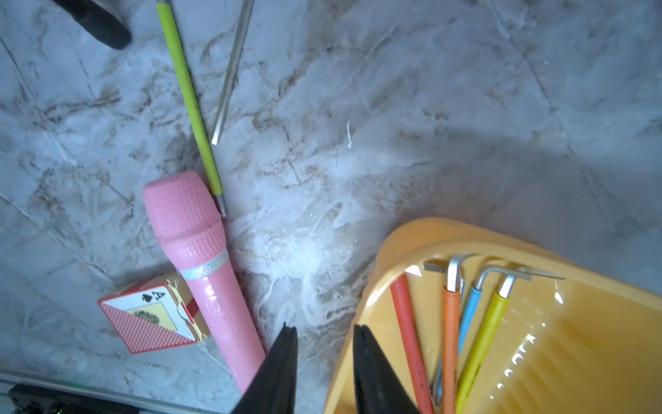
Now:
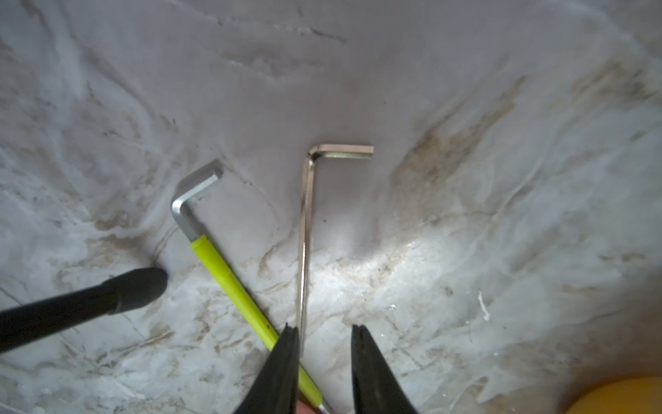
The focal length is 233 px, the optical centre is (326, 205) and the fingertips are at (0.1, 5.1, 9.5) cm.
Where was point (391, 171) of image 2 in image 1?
out of view
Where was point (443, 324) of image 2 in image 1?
[321, 144]
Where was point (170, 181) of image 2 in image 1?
out of view
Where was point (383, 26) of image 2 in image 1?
out of view
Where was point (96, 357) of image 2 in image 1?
[45, 108]
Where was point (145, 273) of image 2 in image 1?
[112, 23]
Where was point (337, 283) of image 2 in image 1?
[255, 84]
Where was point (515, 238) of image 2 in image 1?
[376, 79]
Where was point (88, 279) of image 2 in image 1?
[64, 23]
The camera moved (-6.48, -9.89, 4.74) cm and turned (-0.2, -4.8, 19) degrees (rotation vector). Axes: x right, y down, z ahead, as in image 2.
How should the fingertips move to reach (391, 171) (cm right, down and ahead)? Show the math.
Same point in image 1: out of view, so can't triangulate
Estimated depth: about 9.8 cm
Right of the camera = (x - centre x) * depth / focal length = (391 - 326) * 9.8 / 233 = 2.7 cm
Down from the camera = (y - centre y) * depth / focal length = (171 - 205) * 9.8 / 233 = -1.4 cm
From the fingertips = (right, down, depth) - fingertips = (2.7, -1.4, 9.8) - (0.1, 5.1, 9.5) = (2.6, -6.5, 0.3) cm
Is that point where the fingertips would close? no
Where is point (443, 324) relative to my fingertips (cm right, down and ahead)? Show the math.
Same point in image 1: (321, 144)
Lens distortion: small
With the camera's turn undone = (321, 144) rotated by (0.2, 4.8, -19) degrees = (320, 145)
Disparity in y = 145 - 324 = -179 px
Pixels from centre = 145 - 205 = -60 px
Depth = (focal length * move down - pixels from centre * move ahead) / disparity = (233 * (-9.89) - (-60) * 4.74) / (-179) = (-2304.37 - (-284.4)) / (-179) = -2019.97 / (-179) = 11.3 cm
Right of the camera: about 5.7 cm
Down from the camera: about 5.4 cm
From the fingertips = (right, down, depth) - fingertips = (5.7, 5.4, 11.3) - (0.1, 5.1, 9.5) = (5.6, 0.3, 1.8) cm
Is that point where the fingertips would close? no
